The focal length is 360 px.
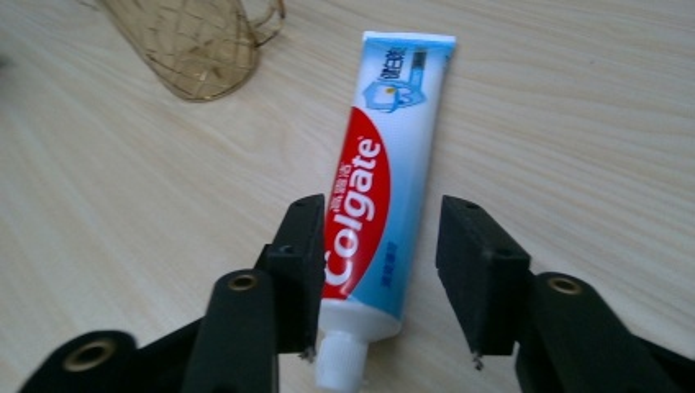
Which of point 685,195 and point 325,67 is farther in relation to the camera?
point 325,67

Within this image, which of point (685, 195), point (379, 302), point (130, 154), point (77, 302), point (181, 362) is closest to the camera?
point (181, 362)

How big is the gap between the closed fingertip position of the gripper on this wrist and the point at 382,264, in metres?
0.036

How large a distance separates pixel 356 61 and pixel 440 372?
0.625 feet

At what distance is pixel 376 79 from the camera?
0.195 metres

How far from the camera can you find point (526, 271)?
69 millimetres

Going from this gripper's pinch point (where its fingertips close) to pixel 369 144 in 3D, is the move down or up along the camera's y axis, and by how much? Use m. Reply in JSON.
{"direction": "up", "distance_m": 0.031}

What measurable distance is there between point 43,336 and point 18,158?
0.474ft

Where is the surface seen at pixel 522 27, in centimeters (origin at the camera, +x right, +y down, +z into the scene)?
(11.3, -10.9, 22.8)

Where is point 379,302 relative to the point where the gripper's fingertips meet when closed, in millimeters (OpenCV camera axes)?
(4, 34, 23)

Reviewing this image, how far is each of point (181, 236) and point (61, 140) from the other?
0.462 feet

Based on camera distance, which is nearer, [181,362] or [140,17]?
[181,362]

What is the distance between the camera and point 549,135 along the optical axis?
18.4 cm

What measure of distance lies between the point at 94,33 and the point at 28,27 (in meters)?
0.090

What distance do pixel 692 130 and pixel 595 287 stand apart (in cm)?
9.9

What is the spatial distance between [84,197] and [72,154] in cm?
4.3

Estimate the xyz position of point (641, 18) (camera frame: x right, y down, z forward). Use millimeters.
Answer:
(178, -107, 214)

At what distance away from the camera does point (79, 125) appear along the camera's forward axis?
255mm

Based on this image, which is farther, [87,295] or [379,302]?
[87,295]

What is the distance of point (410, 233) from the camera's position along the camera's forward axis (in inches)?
6.07

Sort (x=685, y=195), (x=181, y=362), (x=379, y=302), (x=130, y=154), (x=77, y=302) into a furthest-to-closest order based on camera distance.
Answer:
(x=130, y=154)
(x=77, y=302)
(x=685, y=195)
(x=379, y=302)
(x=181, y=362)

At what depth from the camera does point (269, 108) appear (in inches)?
9.03

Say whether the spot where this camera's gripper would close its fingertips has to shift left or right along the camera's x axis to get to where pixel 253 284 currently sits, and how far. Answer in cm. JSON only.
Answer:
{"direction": "left", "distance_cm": 2.7}

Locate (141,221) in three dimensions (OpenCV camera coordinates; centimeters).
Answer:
(-11.7, 1.5, 20.2)

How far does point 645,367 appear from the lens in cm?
4.9

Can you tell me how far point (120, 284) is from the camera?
18.4 centimetres

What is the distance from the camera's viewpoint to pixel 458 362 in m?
0.140
